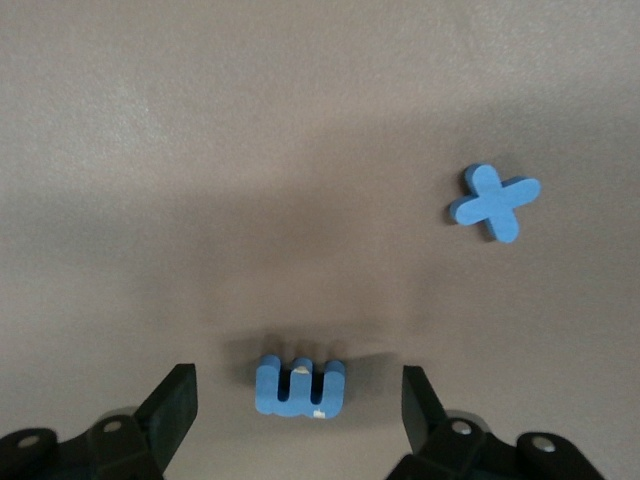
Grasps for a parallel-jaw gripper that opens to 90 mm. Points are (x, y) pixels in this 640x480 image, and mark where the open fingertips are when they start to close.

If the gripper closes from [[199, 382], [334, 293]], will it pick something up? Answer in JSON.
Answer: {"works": false, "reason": "slips"}

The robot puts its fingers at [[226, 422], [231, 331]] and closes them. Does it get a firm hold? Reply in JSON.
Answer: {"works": false, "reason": "misses"}

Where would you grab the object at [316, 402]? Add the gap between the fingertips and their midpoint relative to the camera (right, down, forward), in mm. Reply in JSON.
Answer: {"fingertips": [[297, 428], [301, 336]], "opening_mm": 45, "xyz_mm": [-10, 60, 164]}

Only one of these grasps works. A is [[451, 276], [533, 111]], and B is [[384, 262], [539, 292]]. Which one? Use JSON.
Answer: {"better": "A", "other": "misses"}

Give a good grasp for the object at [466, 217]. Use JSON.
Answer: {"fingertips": [[432, 176], [550, 222]]}

